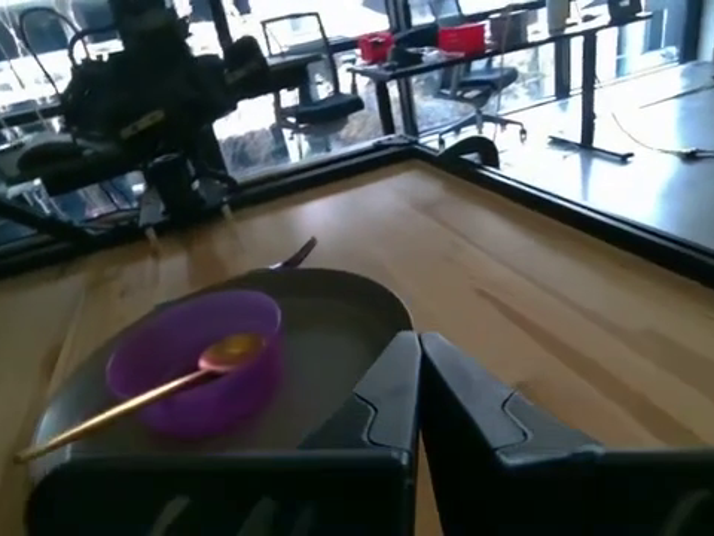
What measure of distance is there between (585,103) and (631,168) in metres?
0.68

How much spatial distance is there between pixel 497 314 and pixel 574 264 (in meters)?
0.10

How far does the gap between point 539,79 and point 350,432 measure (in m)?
4.08

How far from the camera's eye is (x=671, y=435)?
0.25 m

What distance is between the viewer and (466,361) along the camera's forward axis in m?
0.09

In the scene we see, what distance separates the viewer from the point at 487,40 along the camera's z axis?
2.52 m

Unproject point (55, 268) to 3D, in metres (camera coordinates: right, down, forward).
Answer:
(-0.387, 0.001, 0.632)

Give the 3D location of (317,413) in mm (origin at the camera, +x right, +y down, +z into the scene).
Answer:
(-26, 95, 318)

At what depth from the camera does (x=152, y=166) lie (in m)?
0.66

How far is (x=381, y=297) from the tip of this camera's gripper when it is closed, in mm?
288

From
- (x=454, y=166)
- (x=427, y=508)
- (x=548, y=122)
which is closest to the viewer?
(x=427, y=508)

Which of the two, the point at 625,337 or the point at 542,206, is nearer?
the point at 625,337

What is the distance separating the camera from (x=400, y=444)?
6.0 cm

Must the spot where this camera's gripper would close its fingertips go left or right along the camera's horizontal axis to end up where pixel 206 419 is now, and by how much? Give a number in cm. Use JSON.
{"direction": "left", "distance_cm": 11.0}

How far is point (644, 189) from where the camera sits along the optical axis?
7.643 feet

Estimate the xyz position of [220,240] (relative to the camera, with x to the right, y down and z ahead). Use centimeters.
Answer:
(-17.1, -3.5, 61.8)

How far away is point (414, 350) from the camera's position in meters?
0.09

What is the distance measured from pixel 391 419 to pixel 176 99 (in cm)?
53.5

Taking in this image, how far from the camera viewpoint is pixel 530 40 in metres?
2.51

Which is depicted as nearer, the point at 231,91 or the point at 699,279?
the point at 699,279

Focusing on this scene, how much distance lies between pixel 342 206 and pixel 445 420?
0.58 meters

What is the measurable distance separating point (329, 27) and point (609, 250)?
2921 millimetres

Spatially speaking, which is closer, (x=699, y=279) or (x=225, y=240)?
(x=699, y=279)

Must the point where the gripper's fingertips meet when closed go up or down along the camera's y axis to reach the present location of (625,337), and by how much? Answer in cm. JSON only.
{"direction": "down", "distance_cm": 2.9}

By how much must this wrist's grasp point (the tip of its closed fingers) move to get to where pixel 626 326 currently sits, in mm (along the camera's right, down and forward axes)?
(177, 23, 226)

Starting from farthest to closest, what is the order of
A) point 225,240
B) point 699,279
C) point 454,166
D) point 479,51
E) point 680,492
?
point 479,51
point 454,166
point 225,240
point 699,279
point 680,492

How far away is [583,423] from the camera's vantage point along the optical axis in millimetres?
271
